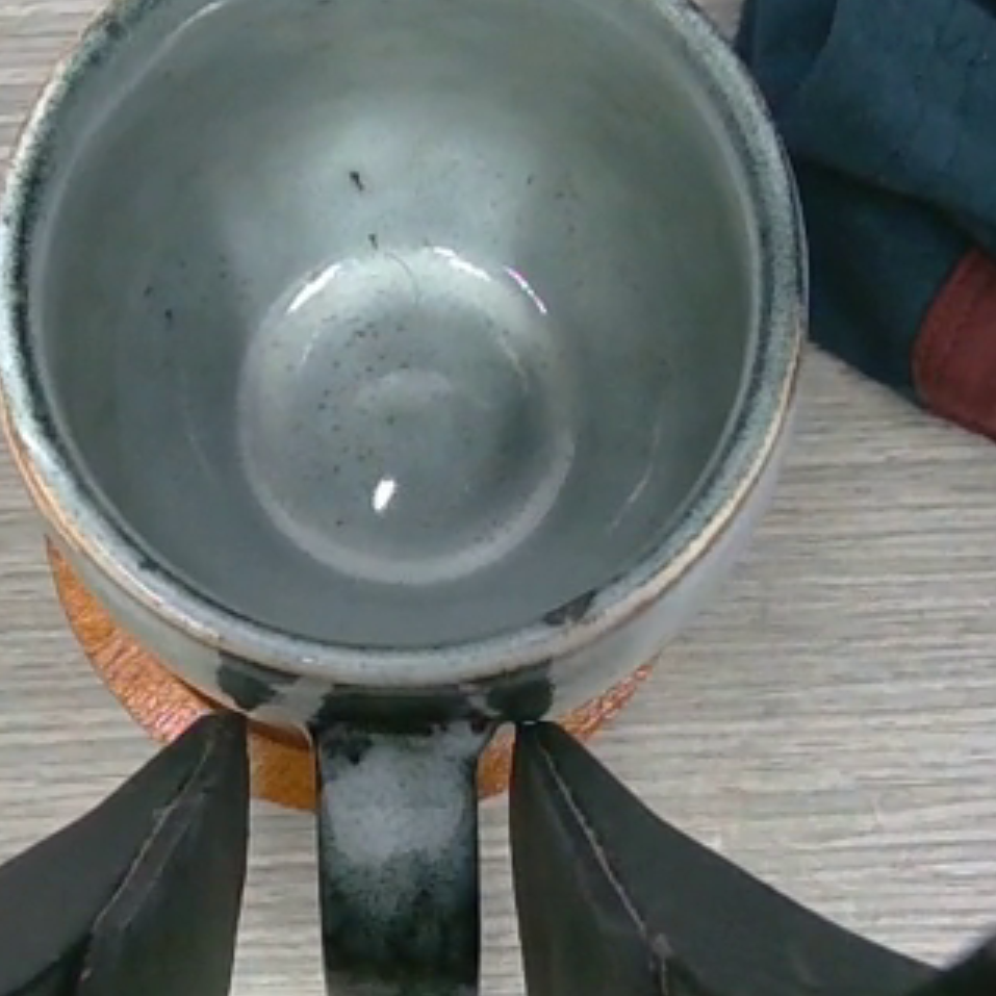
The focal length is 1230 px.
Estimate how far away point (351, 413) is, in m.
0.14
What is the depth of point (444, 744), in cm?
12.8
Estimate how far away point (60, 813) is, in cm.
21.4
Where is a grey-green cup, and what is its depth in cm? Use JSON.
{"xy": [398, 257], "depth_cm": 14.1}
